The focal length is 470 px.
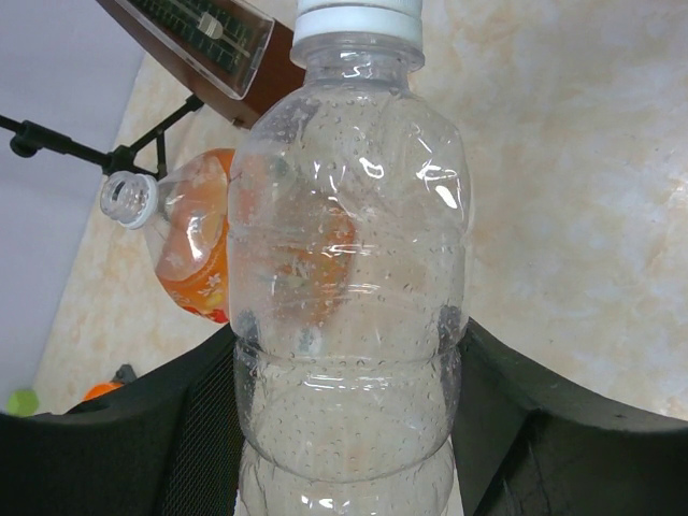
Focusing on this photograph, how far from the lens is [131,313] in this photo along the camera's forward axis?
0.54 m

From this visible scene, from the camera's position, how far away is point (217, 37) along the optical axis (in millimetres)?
381

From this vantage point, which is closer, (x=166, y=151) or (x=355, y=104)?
(x=355, y=104)

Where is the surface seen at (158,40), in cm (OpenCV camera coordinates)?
(-14.5, -17.1, 36.5)

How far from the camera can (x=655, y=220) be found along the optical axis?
279mm

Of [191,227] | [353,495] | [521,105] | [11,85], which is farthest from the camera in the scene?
[11,85]

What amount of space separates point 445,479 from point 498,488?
2.0cm

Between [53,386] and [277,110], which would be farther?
[53,386]

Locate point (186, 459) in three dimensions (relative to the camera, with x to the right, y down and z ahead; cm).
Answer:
(-2.7, 3.5, 8.1)

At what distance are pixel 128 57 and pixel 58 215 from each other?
23.3 centimetres

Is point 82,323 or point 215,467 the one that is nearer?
point 215,467

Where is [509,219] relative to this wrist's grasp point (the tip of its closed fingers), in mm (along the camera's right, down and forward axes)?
(114, -46, 177)

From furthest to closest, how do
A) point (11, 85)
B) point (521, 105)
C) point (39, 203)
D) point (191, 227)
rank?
1. point (39, 203)
2. point (11, 85)
3. point (521, 105)
4. point (191, 227)

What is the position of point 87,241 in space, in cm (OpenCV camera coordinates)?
(-34.1, -2.2, 62.1)

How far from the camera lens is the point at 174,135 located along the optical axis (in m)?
0.56

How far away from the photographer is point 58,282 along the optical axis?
2.043ft

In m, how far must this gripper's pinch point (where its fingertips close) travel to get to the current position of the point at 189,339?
0.37

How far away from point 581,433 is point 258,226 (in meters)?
0.07

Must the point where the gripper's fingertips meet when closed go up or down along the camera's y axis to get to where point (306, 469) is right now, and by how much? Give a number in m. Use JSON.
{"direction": "down", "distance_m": 0.024}

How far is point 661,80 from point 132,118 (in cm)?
59.4

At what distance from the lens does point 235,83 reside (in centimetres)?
40.6

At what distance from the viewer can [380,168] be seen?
0.09 metres

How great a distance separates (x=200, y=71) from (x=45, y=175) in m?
0.32

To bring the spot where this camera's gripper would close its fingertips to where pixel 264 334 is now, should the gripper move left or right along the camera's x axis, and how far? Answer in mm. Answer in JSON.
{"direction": "left", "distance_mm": 19}

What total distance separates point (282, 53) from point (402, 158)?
367mm

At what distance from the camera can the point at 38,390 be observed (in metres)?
0.61

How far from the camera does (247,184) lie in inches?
3.91
